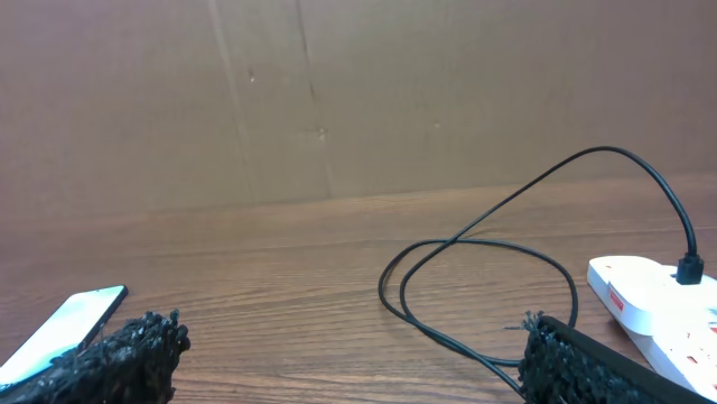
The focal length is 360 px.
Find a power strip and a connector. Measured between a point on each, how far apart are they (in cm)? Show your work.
Power strip: at (663, 310), depth ≈ 25.7 cm
Connector: at (690, 267), depth ≈ 26.1 cm
Offset in the image plane ≈ 3.8 cm
Depth offset = 26.1 - 25.7 = 0.4 cm
Straight-line distance = sqrt(offset in the image plane^2 + depth offset^2) = sqrt(3.8^2 + 0.4^2) = 3.8 cm
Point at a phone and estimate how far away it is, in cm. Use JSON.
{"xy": [68, 330], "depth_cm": 39.8}
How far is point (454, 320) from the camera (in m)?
0.345
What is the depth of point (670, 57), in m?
0.497
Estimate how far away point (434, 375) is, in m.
0.295
